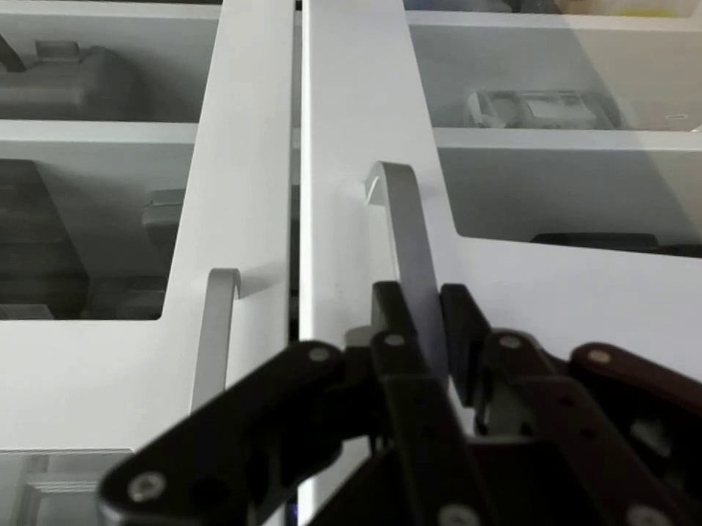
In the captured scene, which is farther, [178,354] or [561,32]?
[561,32]

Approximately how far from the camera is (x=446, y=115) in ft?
2.21

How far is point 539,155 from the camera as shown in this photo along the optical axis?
463 mm

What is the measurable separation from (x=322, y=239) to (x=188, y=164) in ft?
0.87

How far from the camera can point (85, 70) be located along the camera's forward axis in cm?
53.7

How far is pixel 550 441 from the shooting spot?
0.09 m

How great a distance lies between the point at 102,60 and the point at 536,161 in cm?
44.3

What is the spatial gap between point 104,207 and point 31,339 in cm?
24.7

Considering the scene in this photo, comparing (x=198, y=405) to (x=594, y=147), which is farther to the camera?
(x=594, y=147)

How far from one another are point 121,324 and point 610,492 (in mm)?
230

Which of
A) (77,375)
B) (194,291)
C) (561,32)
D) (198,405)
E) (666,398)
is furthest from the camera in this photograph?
(561,32)

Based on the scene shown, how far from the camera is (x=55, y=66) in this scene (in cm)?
53.2

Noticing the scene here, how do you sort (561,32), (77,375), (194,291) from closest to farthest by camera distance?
(77,375), (194,291), (561,32)

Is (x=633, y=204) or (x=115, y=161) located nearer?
(x=115, y=161)

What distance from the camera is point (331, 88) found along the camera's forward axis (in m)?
0.28

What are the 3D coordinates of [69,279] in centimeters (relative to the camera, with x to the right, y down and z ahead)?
(-26.9, 1.6, 49.9)

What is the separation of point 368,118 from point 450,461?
0.21 metres

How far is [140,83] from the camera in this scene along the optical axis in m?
0.59

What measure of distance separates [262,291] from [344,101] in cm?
10.5

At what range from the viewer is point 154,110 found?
2.005ft

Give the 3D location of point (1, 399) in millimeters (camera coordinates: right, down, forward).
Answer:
(-149, 59, 223)

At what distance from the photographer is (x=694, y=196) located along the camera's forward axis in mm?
511

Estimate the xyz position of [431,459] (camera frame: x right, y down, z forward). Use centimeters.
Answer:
(1.2, 3.0, 8.2)
